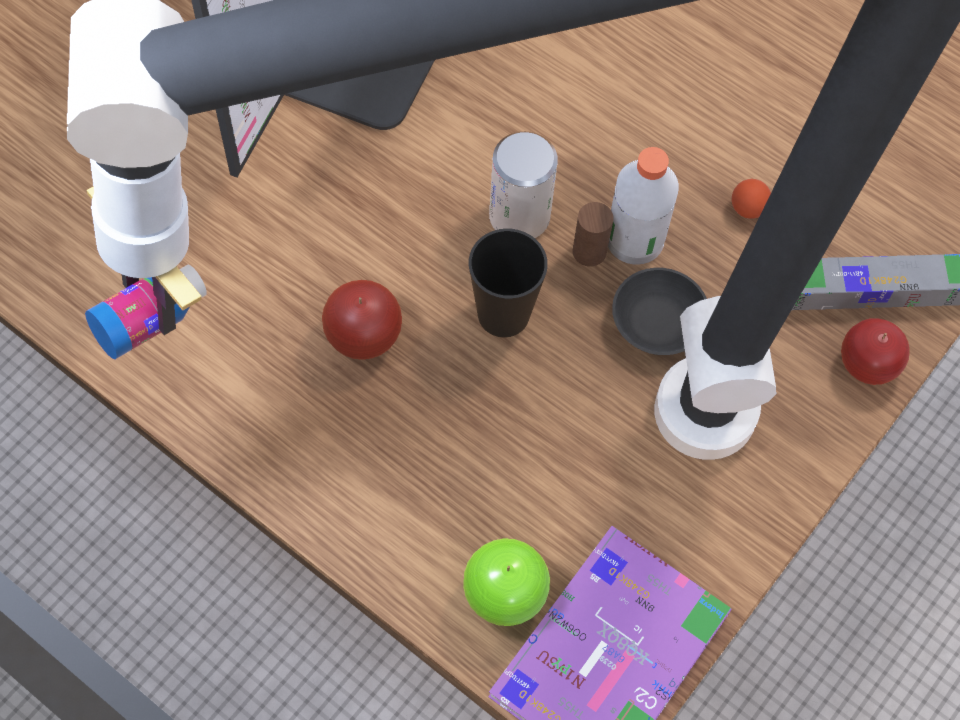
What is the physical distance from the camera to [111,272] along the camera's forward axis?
1.693 meters

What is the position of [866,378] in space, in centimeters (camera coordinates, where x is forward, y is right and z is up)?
(162.7, 39.2, -1.9)

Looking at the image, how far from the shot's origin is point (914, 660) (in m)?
2.437

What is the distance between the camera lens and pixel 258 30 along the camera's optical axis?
3.368 ft

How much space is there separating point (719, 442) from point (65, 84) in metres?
0.827

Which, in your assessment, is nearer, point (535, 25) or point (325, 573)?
point (535, 25)

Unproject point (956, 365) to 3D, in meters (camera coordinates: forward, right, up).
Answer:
(2.648, 0.787, -0.009)

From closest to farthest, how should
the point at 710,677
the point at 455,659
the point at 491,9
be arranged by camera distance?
the point at 491,9 < the point at 455,659 < the point at 710,677

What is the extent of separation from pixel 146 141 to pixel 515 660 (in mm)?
662

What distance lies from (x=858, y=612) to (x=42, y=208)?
1.402m

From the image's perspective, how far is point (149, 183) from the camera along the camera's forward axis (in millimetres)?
1138

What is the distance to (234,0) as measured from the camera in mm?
1392

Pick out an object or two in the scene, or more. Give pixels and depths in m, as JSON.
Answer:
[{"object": "bottle", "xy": [643, 207], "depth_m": 1.610}, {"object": "can", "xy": [523, 183], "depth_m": 1.612}]

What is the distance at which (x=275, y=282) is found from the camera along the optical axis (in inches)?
66.66

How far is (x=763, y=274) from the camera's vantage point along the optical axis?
1.318 m

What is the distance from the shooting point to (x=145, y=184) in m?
1.137

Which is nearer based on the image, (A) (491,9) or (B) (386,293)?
(A) (491,9)

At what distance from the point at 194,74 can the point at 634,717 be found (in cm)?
75.9
